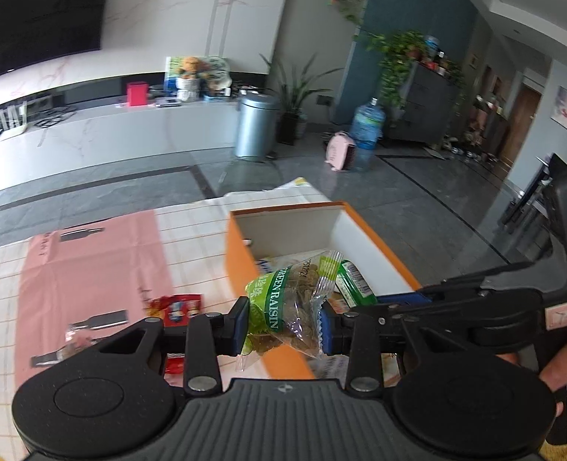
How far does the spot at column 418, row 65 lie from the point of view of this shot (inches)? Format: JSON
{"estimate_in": 82.1}
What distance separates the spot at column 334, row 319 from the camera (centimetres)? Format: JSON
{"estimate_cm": 11.0}
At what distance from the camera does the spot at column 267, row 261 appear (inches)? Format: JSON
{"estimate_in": 19.0}
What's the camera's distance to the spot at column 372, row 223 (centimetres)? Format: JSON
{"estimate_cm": 145.9}
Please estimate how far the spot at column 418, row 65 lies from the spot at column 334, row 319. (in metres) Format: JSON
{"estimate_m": 2.860}
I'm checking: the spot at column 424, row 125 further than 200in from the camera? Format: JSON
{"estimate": false}
